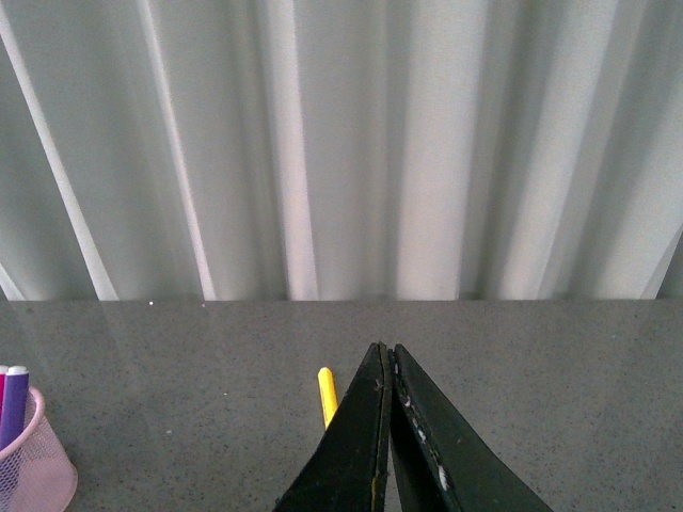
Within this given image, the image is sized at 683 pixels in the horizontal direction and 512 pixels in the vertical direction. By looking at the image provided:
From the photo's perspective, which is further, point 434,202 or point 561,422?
point 434,202

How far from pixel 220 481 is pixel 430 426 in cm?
37.8

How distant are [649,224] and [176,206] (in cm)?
64.7

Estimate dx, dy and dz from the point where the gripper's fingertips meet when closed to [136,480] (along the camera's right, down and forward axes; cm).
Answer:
(-19.6, 17.8, 28.4)

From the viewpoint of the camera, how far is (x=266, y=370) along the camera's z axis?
19.92 inches

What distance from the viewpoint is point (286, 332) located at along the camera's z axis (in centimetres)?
57.2

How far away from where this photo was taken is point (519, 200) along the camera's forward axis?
0.57m

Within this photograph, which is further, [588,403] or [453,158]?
[453,158]

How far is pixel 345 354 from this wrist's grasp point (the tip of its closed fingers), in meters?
0.44

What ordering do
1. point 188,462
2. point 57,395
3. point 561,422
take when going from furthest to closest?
point 57,395, point 561,422, point 188,462

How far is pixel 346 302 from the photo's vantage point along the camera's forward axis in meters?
0.63

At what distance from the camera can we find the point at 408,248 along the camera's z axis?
604mm

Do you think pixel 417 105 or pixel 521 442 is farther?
pixel 417 105

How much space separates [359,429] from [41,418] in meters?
0.36

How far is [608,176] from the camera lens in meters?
0.58

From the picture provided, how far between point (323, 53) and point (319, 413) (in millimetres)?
395

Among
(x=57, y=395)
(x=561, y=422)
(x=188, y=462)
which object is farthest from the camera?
(x=57, y=395)

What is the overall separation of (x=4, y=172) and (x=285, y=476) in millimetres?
545

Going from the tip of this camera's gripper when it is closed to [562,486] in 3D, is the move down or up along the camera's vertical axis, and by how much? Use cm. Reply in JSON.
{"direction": "down", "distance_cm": 17.8}

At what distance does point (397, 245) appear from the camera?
2.008 ft

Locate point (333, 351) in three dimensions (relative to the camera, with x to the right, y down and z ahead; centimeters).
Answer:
(-1.1, 11.4, 53.5)

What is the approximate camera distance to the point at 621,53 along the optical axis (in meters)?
0.49

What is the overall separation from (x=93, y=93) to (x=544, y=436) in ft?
2.09

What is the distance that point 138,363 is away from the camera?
522 millimetres

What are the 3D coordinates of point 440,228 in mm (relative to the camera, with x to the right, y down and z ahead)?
(133, -44, 577)

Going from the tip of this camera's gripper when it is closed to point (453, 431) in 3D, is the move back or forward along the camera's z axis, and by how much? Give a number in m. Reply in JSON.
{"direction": "back", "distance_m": 0.031}

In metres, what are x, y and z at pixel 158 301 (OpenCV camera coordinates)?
(-0.278, 0.061, 0.640)
